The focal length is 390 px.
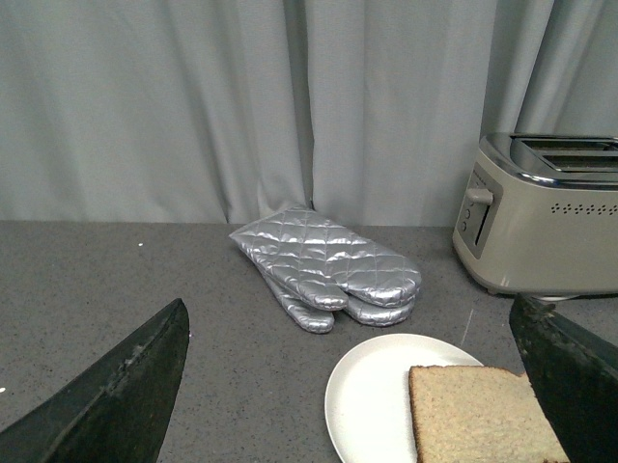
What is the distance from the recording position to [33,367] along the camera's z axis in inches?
16.59

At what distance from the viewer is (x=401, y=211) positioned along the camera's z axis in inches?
27.10

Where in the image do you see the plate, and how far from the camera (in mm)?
[372, 400], 400 mm

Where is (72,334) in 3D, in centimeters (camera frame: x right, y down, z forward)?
(-28.6, 11.8, 46.3)

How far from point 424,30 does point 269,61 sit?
216 mm

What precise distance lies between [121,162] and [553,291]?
2.234ft

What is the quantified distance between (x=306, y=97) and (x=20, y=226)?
54.4cm

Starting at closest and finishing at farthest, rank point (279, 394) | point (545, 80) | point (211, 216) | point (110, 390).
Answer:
point (110, 390) → point (279, 394) → point (545, 80) → point (211, 216)

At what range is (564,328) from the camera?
0.081 m

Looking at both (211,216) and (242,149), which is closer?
(242,149)

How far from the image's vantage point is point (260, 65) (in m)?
0.531

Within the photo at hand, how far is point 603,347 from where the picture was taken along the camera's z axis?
75 mm

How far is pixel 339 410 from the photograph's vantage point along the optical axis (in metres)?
0.387

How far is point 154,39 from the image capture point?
0.523 metres

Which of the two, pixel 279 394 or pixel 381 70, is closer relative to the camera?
pixel 279 394

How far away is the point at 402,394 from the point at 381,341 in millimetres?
64

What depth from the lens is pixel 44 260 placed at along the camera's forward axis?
0.584 meters

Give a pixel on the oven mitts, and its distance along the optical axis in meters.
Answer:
[328,265], 0.545 meters

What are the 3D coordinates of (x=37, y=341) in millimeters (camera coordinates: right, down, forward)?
(-320, 124, 450)
